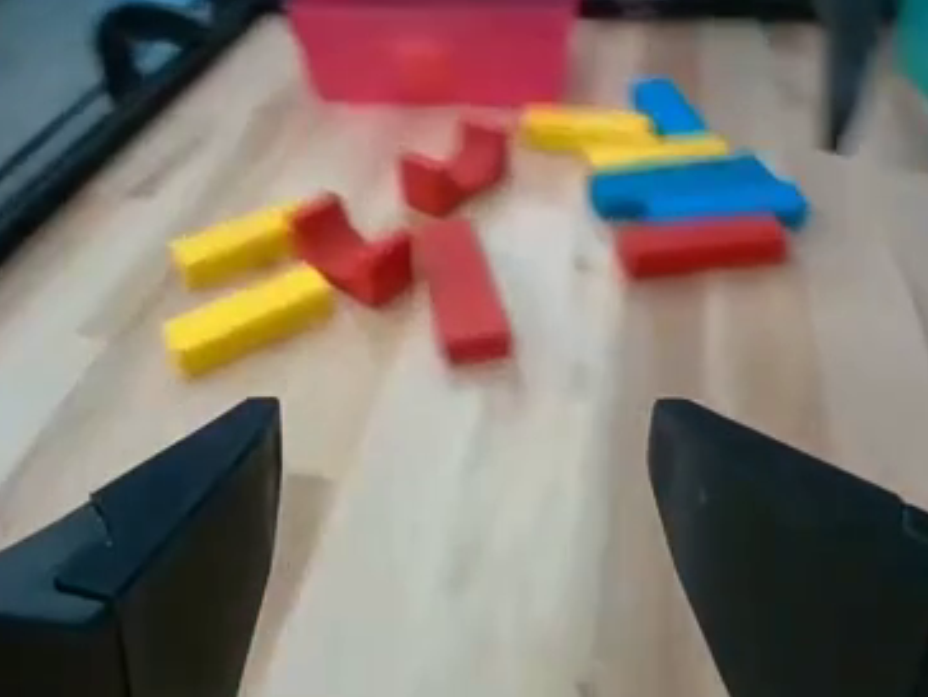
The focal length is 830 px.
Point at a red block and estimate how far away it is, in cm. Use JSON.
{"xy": [662, 250], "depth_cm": 38.2}
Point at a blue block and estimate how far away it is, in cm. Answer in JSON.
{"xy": [657, 97], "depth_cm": 50.3}
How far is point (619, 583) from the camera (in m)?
0.266
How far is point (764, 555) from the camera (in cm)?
8.0
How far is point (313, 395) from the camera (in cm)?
34.7
